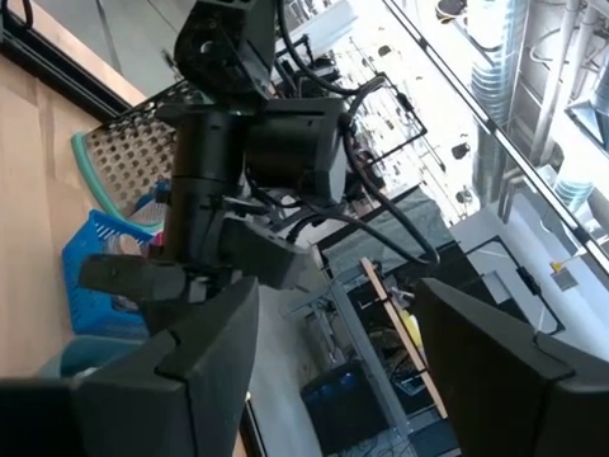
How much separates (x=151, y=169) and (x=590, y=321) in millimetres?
4392

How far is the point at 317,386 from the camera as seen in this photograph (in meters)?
2.87

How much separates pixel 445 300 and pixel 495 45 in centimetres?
430.9

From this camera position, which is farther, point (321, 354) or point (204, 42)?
point (321, 354)

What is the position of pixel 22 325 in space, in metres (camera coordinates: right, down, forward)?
(-0.227, 0.078, 0.328)

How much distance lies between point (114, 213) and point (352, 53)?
4.78 m

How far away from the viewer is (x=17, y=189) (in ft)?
1.30

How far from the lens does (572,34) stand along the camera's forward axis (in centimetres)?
307.8

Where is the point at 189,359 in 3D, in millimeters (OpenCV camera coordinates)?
(-18, 20, 63)

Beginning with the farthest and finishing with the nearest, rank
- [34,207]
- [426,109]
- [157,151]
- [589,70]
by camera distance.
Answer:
[426,109] > [589,70] > [157,151] > [34,207]

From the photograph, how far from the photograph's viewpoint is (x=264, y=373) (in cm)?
254.7

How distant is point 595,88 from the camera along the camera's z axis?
98.81 inches

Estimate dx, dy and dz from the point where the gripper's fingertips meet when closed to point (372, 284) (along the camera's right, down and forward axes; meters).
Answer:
(0.524, 0.427, 3.151)

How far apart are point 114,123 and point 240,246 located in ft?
1.08

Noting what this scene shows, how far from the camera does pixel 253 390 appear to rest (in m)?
2.34

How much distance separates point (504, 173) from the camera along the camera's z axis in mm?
4405

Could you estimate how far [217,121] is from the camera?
29.8 centimetres

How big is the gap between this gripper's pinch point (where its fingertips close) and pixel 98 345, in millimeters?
275

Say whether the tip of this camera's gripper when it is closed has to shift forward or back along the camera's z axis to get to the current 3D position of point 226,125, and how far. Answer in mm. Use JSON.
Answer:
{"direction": "forward", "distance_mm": 191}

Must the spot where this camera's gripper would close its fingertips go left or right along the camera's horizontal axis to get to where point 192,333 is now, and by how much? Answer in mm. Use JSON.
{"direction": "left", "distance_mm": 30}

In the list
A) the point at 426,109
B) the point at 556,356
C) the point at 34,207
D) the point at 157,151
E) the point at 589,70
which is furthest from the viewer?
the point at 426,109

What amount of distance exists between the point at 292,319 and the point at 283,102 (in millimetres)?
3348

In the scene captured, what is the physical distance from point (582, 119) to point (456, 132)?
1713mm

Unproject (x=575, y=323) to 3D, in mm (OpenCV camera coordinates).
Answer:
(2509, 875, 3796)

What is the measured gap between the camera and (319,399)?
283.0 centimetres

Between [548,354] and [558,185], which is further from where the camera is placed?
[558,185]

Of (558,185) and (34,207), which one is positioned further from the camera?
(558,185)
